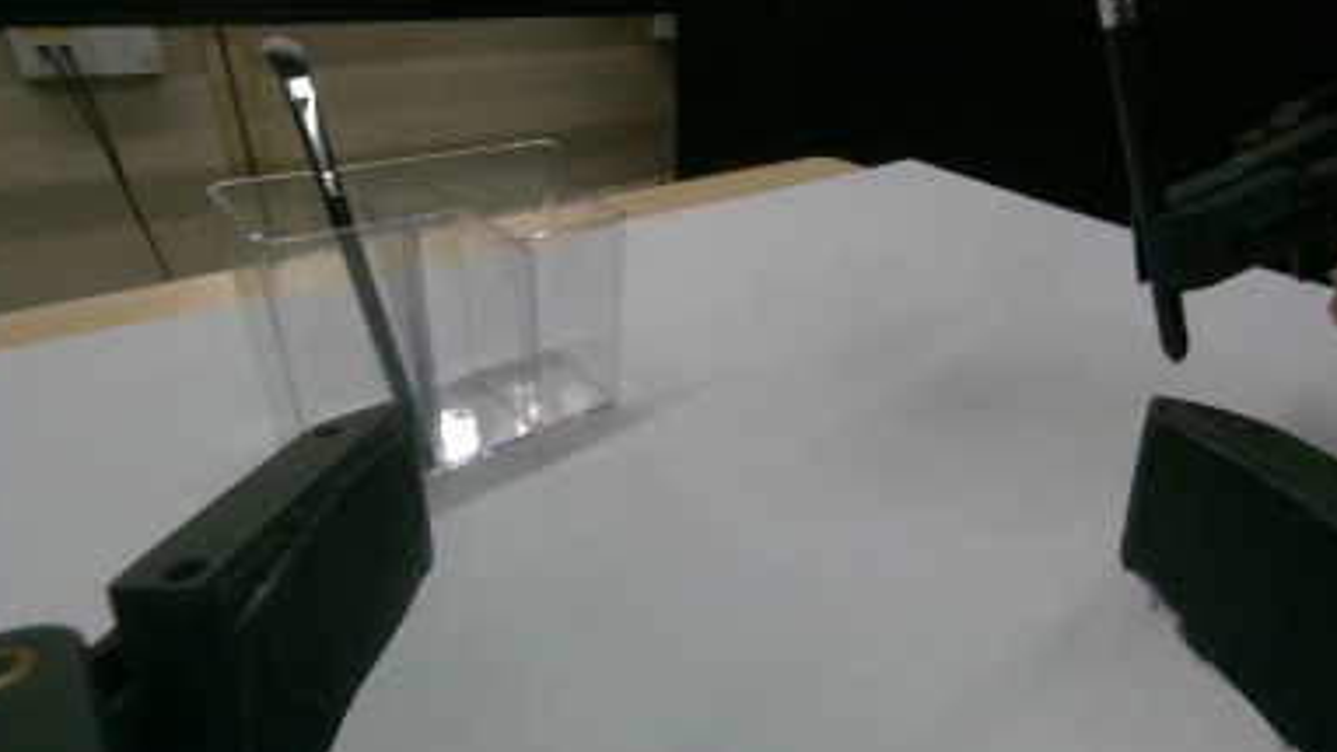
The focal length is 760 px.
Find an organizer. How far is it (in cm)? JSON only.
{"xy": [491, 250], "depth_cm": 25.6}
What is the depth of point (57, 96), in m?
1.104
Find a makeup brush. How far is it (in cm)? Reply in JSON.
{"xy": [281, 50], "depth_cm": 25.2}
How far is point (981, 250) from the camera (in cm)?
52.5
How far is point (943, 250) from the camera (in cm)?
52.1
